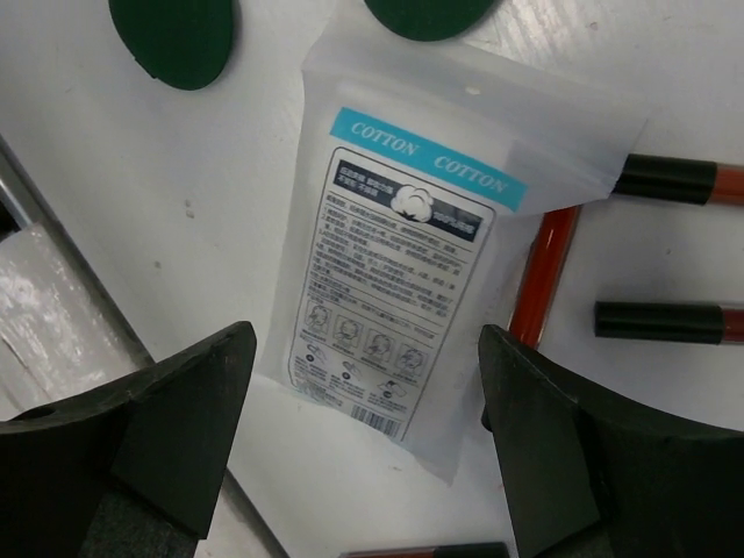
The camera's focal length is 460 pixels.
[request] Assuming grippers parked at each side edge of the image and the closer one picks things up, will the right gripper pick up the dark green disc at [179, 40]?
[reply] no
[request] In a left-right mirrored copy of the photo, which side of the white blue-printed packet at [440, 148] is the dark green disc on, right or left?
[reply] right
